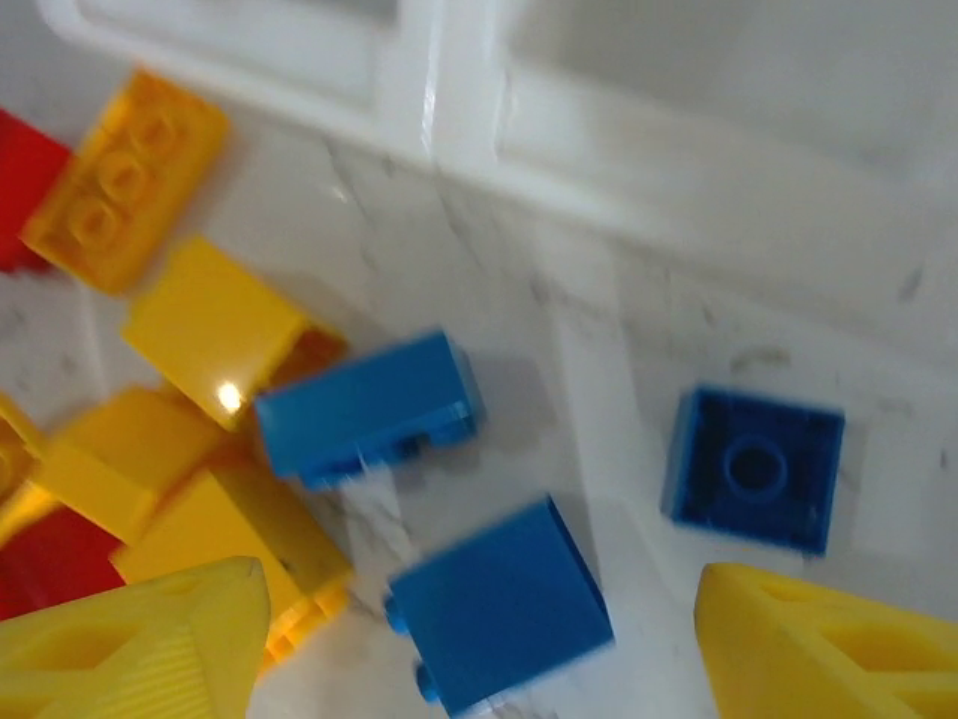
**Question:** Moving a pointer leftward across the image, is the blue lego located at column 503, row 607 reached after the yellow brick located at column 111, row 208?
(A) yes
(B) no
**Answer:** B

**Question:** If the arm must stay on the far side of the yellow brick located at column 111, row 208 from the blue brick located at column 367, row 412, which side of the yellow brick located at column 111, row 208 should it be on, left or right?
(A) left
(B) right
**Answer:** A

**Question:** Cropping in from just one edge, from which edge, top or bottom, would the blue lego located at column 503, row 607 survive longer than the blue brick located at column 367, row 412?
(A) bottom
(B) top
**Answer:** B

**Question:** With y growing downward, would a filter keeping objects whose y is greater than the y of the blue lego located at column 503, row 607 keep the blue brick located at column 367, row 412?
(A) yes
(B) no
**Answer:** B

